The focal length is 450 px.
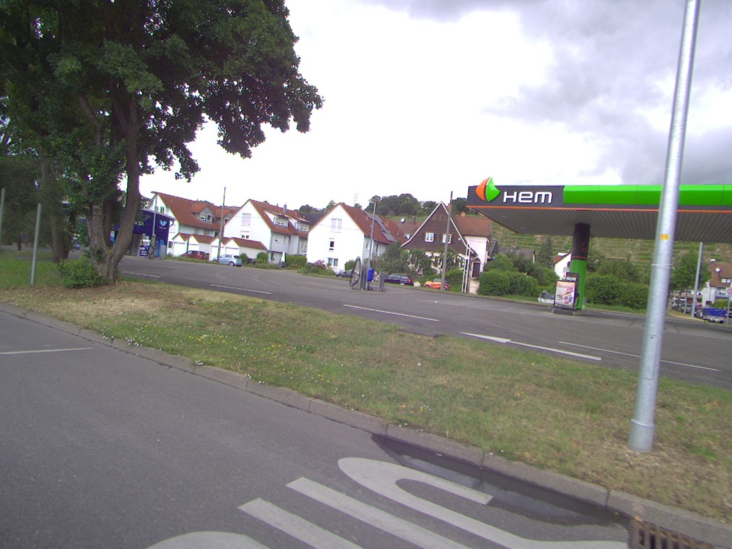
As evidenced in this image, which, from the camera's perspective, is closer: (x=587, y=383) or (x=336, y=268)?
(x=587, y=383)

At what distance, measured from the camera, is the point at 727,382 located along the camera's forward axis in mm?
7358

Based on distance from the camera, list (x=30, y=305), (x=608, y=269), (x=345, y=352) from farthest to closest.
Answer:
(x=608, y=269) > (x=30, y=305) > (x=345, y=352)

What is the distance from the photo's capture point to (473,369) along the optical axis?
658 cm

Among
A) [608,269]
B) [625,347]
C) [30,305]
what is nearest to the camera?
[30,305]

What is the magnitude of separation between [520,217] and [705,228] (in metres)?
8.38

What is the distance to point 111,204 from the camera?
39.8 ft

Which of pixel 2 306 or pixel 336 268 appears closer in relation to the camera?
pixel 2 306

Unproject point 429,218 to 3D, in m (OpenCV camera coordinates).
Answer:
(8.39, -7.04, 58.94)

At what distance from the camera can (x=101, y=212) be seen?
11.3 metres

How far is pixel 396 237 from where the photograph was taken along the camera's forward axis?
72404mm

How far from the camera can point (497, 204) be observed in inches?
831

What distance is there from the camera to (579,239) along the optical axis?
22.8 meters

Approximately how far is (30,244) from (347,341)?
29.8ft

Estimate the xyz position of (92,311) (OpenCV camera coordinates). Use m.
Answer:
(-5.34, 0.71, 9.09)

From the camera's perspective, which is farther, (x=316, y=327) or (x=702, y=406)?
(x=316, y=327)

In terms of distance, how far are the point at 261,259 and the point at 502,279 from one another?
36.0 metres

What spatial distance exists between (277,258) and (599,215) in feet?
191

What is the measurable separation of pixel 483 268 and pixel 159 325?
2172 inches

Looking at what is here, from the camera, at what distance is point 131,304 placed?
10.00 metres

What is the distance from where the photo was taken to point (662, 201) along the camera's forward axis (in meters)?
4.12

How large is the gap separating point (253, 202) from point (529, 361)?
70.0 meters

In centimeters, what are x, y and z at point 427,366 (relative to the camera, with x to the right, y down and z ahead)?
(92, 131, 662)
